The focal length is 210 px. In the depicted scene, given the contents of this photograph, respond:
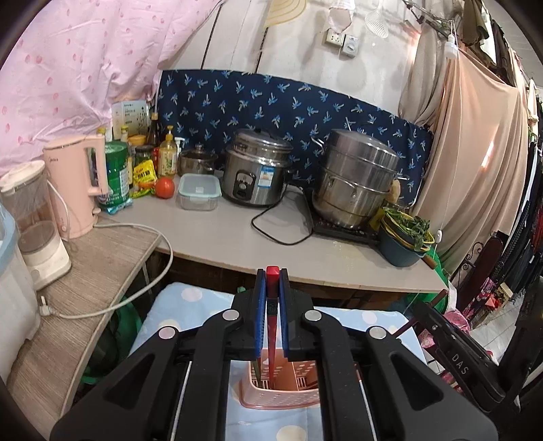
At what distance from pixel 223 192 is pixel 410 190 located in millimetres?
915

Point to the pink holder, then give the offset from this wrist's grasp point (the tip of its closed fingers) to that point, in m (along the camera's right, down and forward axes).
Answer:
(281, 395), offset (0.012, 0.186, 0.063)

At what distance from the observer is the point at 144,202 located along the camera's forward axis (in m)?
0.639

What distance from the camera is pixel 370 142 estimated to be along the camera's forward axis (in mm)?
576

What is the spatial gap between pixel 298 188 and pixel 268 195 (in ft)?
1.200

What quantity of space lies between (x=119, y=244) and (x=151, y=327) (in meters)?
0.216

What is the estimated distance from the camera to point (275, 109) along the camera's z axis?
85.0cm

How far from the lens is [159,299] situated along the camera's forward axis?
0.399 meters

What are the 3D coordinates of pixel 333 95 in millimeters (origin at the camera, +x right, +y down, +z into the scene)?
(278, -571, 803)

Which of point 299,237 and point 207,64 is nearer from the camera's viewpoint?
point 299,237

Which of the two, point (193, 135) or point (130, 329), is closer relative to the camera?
point (130, 329)

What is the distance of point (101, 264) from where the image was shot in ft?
1.106

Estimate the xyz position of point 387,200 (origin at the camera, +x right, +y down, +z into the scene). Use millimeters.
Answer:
(494, -85, 798)

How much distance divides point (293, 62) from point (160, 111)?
71.7 centimetres

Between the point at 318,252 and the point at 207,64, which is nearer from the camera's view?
the point at 318,252

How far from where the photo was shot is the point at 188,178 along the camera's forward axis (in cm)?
72.6

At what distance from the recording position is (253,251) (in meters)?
0.569

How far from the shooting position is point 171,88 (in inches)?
31.23
